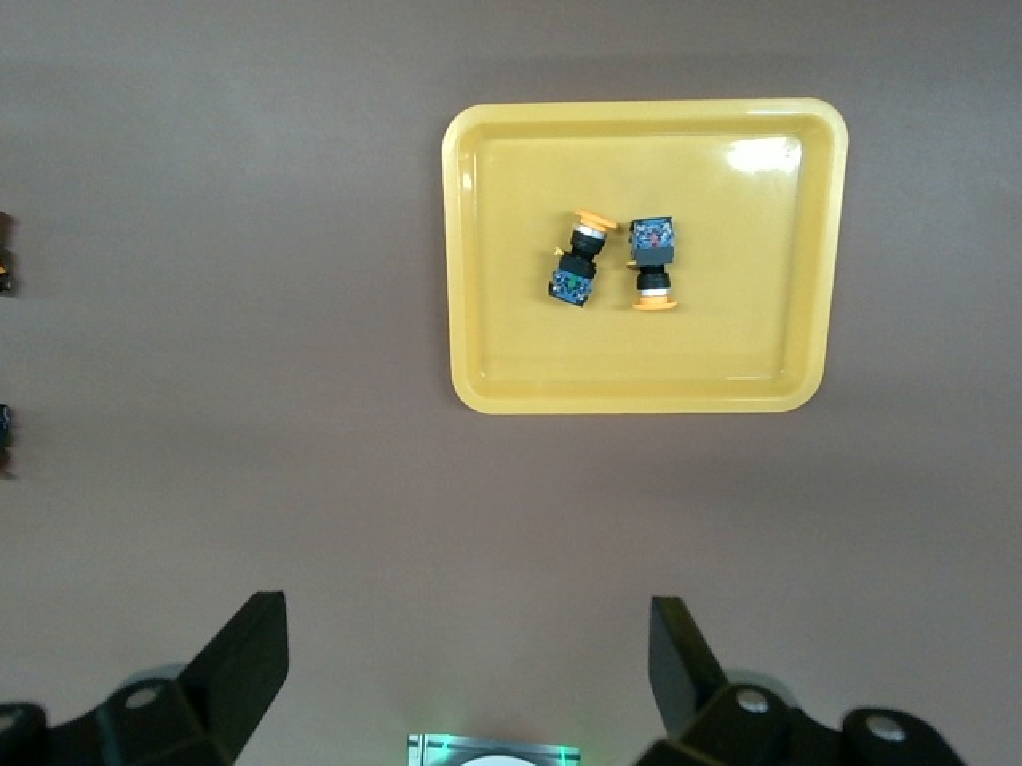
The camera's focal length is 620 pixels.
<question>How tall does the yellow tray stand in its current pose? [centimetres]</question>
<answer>Around 2.5 centimetres</answer>
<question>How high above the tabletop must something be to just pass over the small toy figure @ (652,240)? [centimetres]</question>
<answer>Around 2.9 centimetres</answer>
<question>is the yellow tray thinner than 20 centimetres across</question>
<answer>No</answer>
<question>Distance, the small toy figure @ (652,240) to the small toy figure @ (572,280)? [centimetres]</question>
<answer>Around 7.5 centimetres</answer>
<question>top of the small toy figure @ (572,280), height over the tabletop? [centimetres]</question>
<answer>Around 2.9 centimetres</answer>
